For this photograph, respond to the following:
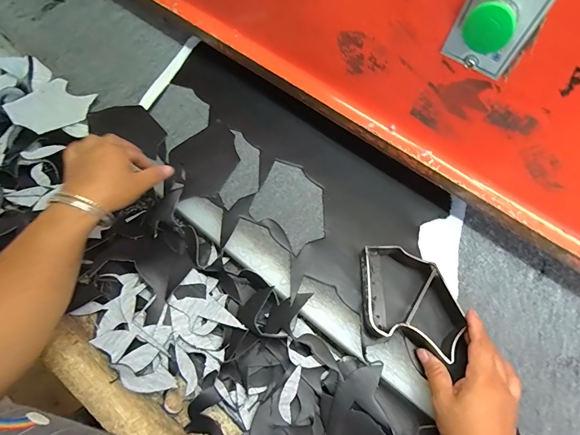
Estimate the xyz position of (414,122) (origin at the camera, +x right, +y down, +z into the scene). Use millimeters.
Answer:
(158, -121, 426)

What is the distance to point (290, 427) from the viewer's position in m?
0.372

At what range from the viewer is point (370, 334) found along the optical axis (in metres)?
0.411

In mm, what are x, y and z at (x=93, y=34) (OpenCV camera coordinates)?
(-352, -328, 601)

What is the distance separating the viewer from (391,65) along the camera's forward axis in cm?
38.9

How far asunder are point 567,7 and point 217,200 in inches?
16.17

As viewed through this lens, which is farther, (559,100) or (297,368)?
(297,368)

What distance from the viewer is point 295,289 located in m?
0.430

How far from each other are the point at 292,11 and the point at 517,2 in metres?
0.257

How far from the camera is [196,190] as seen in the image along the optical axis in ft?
1.595

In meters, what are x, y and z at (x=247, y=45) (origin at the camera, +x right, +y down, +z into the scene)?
(-0.064, -0.257, 0.504)

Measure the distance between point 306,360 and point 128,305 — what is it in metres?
0.230

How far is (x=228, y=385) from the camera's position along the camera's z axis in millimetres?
396

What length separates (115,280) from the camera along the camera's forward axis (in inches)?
17.27

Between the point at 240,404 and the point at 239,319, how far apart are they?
0.309 feet

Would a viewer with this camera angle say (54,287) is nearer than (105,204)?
Yes

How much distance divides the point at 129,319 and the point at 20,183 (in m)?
0.272

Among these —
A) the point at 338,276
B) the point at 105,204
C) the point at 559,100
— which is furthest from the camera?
the point at 338,276

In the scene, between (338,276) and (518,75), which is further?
(338,276)

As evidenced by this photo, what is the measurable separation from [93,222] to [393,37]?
1.243ft

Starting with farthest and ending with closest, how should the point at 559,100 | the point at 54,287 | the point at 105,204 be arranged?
the point at 105,204, the point at 54,287, the point at 559,100

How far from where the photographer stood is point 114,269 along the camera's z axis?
44.1 centimetres

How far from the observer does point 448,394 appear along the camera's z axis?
0.346 metres
